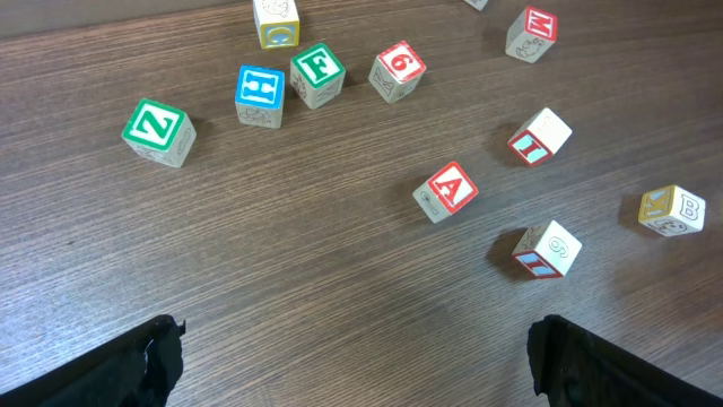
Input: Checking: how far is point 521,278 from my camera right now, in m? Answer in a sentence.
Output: Point 521,278 lies at roughly 0.284 metres from the camera.
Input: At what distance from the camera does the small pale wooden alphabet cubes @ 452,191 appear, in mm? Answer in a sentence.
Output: The camera is separated from the small pale wooden alphabet cubes @ 452,191 by 259 millimetres.
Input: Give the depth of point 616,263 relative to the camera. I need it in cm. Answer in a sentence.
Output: From the viewpoint of this photo, point 616,263 is 30.3 centimetres away.
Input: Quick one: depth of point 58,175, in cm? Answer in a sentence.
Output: In this image, the depth of point 58,175 is roughly 24.1 centimetres.
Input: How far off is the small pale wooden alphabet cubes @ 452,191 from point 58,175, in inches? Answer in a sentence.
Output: Point 58,175 and the small pale wooden alphabet cubes @ 452,191 are 10.5 inches apart.
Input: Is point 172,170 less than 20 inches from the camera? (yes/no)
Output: yes
